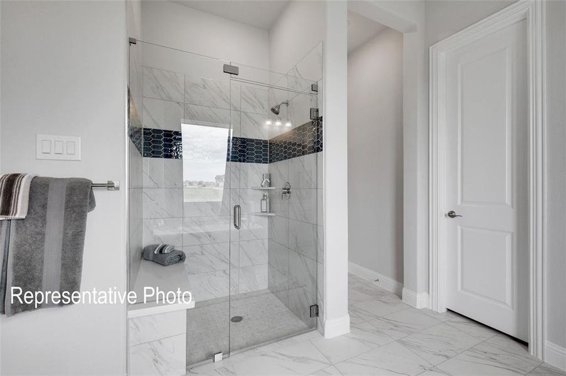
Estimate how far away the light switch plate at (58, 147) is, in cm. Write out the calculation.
Endpoints: (36, 146), (81, 148)
Actual size ≈ 20.0 cm
Size in pixels = √((81 - 36)² + (148 - 146)²) = 45 px
Focal length ≈ 260 px
Distance from the camera = focal length × actual size / size in pixels = 260 × 20.0 / 45 = 115.6 cm
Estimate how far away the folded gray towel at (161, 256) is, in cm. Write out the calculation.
Endpoints: (143, 249), (185, 259)
Actual size ≈ 32.9 cm
Size in pixels = √((185 - 143)² + (259 - 249)²) = 43 px
Distance from the camera = focal length × actual size / size in pixels = 260 × 32.9 / 43 = 198.9 cm
